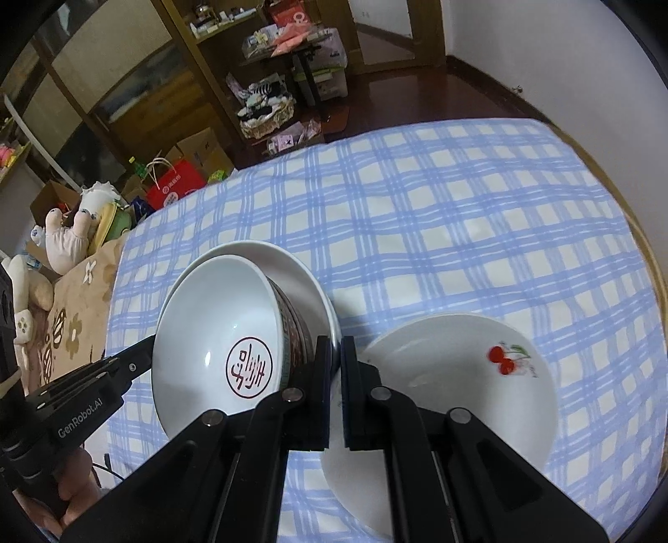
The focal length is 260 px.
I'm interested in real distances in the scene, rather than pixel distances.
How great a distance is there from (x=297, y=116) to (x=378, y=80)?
0.76 meters

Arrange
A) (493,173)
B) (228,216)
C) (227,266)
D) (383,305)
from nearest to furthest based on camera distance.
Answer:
(227,266)
(383,305)
(493,173)
(228,216)

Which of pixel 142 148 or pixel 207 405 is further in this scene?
pixel 142 148

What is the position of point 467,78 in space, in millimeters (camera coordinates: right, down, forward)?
(954, -1406, 1229)

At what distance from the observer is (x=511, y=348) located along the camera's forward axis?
0.16 m

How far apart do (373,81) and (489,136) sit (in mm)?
1539

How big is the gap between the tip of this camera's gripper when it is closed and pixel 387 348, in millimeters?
69

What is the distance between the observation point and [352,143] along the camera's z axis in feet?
1.12

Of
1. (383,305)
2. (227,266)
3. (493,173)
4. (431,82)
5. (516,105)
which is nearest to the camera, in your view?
(227,266)

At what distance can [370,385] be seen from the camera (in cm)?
8.6

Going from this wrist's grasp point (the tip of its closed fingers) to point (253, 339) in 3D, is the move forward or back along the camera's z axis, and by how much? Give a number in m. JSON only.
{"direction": "forward", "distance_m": 0.027}

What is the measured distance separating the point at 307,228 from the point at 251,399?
0.20 meters

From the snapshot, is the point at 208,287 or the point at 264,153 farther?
the point at 264,153

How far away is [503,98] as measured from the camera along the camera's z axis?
40.16 inches

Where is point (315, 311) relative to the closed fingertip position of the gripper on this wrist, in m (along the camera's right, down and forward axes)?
(-0.011, -0.017, 0.013)

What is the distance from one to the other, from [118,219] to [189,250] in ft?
2.12

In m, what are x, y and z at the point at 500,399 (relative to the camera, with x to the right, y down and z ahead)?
(0.135, 0.099, 0.159)

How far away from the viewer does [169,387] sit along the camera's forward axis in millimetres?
137

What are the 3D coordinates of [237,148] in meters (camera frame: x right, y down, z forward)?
(-0.507, -0.682, 1.180)

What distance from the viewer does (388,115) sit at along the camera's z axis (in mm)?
1113

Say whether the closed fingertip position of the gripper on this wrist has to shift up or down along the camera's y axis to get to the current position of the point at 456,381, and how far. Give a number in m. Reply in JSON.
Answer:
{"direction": "down", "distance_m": 0.048}

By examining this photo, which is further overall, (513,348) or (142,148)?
(142,148)

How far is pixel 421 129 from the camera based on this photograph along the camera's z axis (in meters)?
0.32

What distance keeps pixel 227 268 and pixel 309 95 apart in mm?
1434

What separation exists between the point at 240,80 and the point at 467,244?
4.760 feet

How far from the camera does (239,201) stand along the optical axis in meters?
0.35

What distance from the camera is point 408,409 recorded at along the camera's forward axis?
0.225 ft
